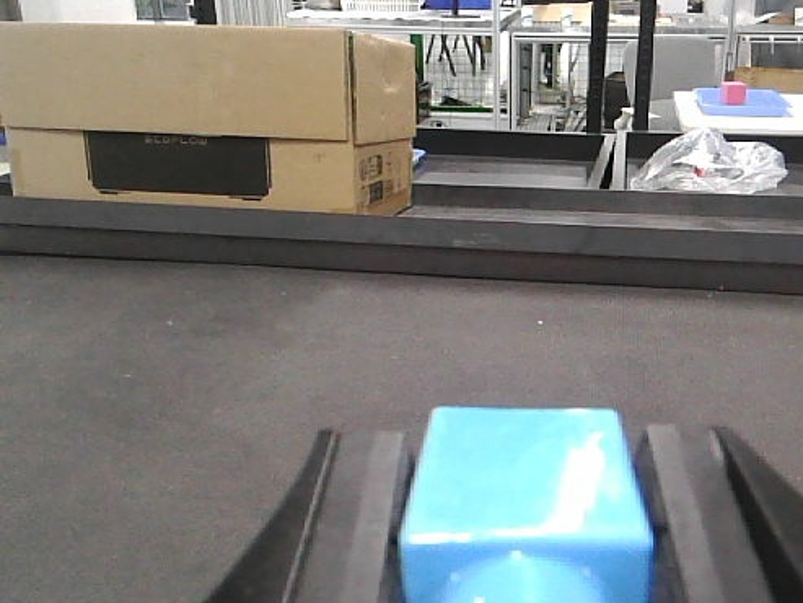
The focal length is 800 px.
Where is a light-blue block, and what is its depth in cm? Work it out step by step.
Pixel: (526, 532)
Opposite edges: (399, 546), (653, 546)
Size in pixels = 653 - 399 = 254 px
True size ≈ 2.8 cm
Depth = focal length × true size / size in pixels = 800 × 2.8 / 254 = 8.8 cm
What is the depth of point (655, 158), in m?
1.745
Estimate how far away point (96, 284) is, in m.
1.011
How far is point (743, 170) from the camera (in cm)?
164.7
